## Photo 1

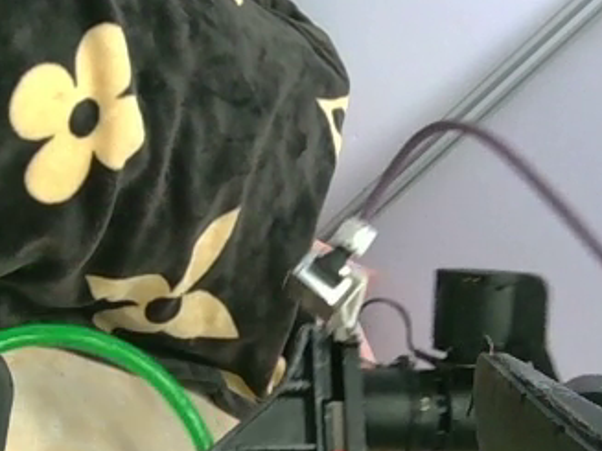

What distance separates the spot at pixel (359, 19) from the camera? Roughly 88.6 centimetres.
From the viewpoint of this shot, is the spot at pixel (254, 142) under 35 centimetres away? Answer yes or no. No.
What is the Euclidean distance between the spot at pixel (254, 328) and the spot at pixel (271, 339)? Roughly 2.5 centimetres.
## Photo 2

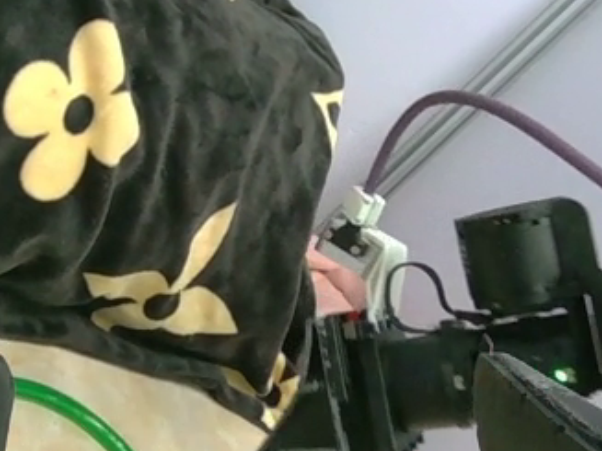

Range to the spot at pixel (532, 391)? Roughly 12.6 centimetres.
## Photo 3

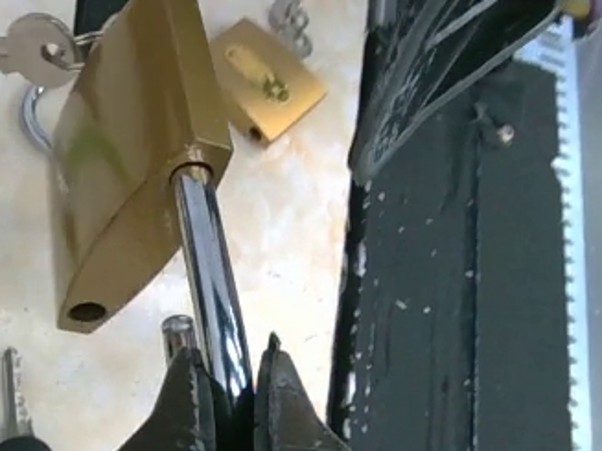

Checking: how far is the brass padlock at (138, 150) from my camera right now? Roughly 15.7 centimetres.
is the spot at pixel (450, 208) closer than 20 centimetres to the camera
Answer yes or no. No.
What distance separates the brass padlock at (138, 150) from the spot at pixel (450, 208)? Roughly 27.7 centimetres.
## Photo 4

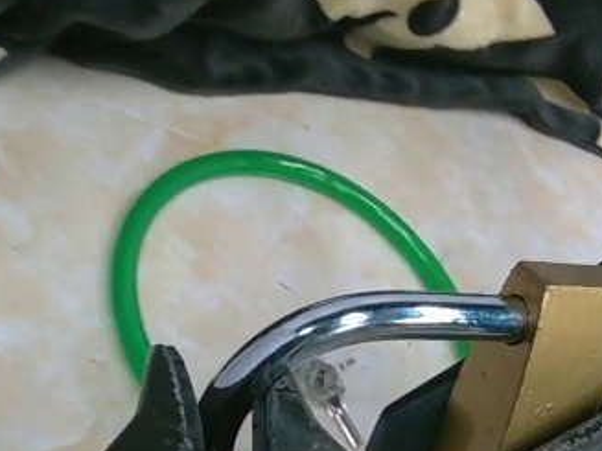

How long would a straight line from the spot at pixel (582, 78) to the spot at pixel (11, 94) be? Roughly 36.4 centimetres.
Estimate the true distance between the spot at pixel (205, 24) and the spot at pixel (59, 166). Roughly 10.9 centimetres.
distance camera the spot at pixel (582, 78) Roughly 54.3 centimetres.
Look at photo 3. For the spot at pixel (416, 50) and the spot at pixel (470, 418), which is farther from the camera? The spot at pixel (470, 418).
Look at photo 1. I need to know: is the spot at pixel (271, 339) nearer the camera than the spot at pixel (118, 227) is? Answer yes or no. No.
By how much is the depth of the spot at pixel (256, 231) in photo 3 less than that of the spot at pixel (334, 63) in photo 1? 39.6 centimetres.
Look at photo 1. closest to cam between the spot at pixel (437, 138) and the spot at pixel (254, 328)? The spot at pixel (254, 328).
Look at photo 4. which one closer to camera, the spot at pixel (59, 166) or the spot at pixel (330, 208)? The spot at pixel (59, 166).
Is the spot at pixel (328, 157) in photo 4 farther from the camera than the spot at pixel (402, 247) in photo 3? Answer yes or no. Yes.
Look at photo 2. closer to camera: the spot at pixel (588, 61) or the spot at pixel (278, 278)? The spot at pixel (278, 278).
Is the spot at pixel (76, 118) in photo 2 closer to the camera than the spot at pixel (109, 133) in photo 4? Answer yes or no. No.
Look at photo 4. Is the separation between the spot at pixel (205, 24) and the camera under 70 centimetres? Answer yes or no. Yes.
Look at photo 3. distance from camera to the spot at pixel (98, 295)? Roughly 17.3 centimetres.
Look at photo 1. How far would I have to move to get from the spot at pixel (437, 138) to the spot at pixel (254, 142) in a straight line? Roughly 50.1 centimetres.
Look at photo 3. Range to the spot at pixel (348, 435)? Roughly 34.2 centimetres.
